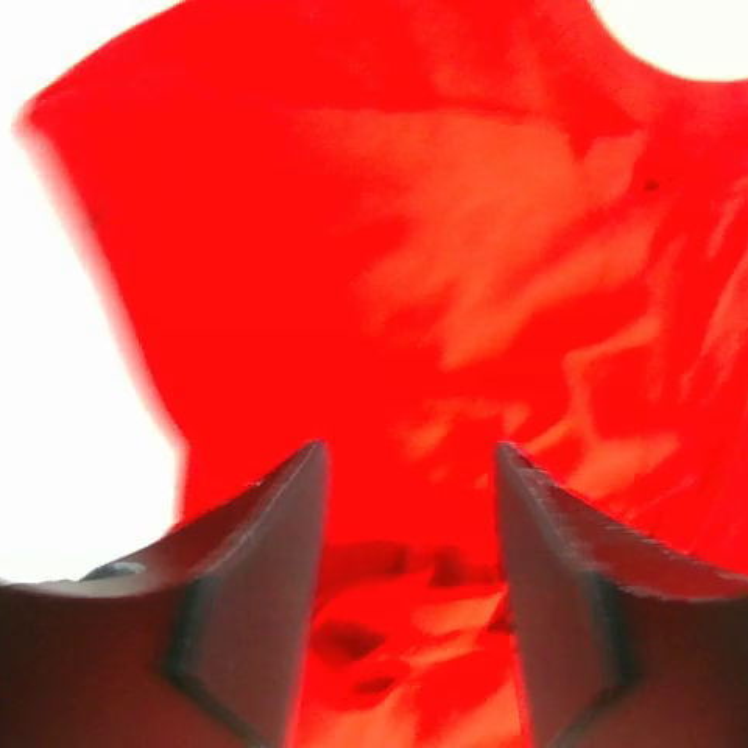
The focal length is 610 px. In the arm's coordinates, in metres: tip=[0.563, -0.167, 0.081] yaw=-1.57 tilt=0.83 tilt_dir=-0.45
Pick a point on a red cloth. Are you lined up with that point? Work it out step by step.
Red cloth: pixel (407, 232)
Where the gripper would land if it went straight down: (334, 411)
Offset right in the image ~ 0.027 m
Offset up in the image ~ 0.057 m
Image right, in the arm's axes = (cos(yaw), sin(yaw)) = (cos(-1.57), sin(-1.57)) = (0.001, -1.000)
Image up, in the arm's axes = (-sin(yaw), cos(yaw)) = (1.000, 0.001)
Move = offset right * image right + offset up * image up = 0.027 * (0.001, -1.000) + 0.057 * (1.000, 0.001) = (0.057, -0.027) m
Target = tip + move = (0.563, -0.167) + (0.057, -0.027) = (0.620, -0.194) m
Distance to move = sqrt(0.057**2 + (-0.027)**2) = 0.063 m
Lined up (within 0.02 m)? 0.063 >= 0.02, so no
